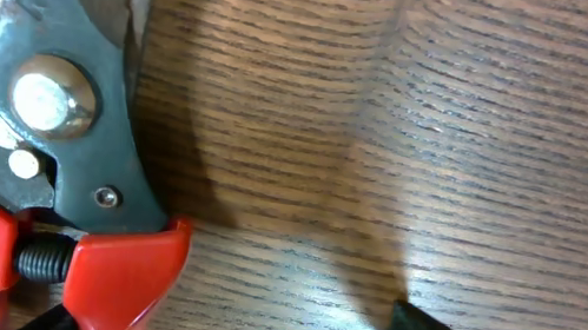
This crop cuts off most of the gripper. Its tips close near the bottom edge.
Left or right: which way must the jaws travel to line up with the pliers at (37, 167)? left
